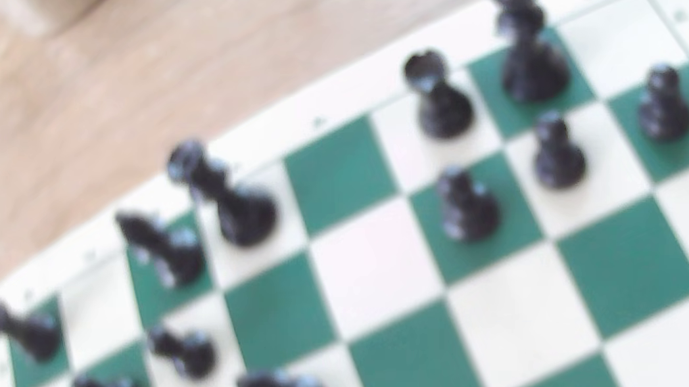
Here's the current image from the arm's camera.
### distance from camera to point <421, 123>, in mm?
Around 280 mm

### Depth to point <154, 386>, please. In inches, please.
Around 11.1 in

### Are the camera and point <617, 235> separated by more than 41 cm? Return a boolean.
False

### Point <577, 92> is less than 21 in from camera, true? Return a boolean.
True

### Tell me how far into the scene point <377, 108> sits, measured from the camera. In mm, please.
Around 296 mm

